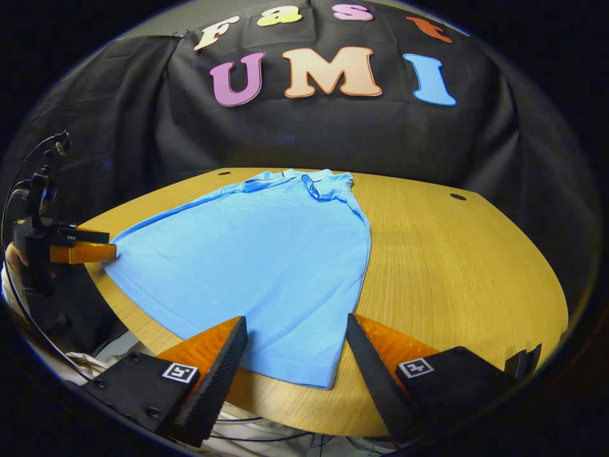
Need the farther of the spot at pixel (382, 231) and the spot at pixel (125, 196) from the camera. Farther: the spot at pixel (125, 196)
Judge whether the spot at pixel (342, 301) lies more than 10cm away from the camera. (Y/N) Y.
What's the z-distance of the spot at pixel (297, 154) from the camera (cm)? That's 77.1cm.
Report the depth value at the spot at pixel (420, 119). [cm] Approximately 53.7cm.
